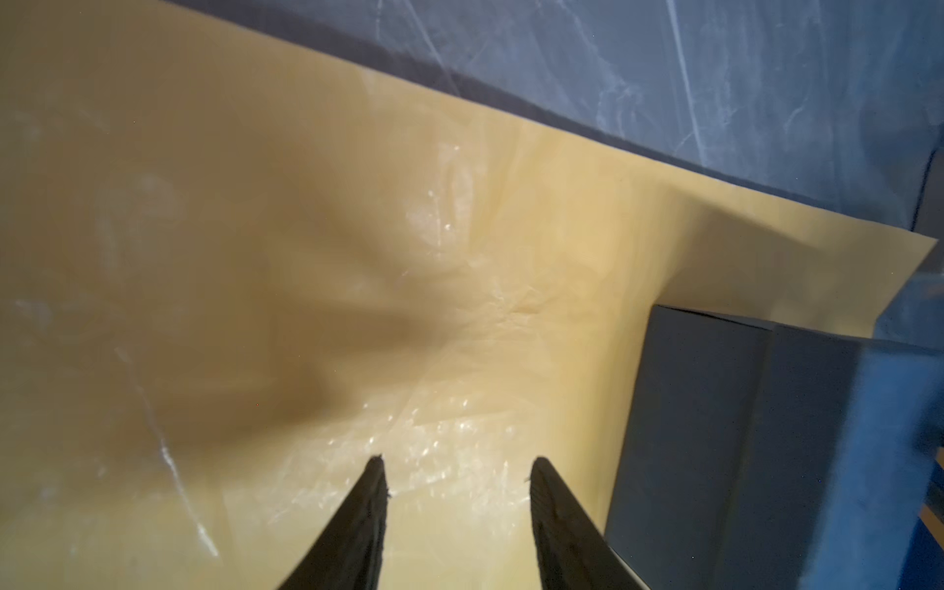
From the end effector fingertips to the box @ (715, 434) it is twelve centimetres.
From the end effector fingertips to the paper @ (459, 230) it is eight centimetres.
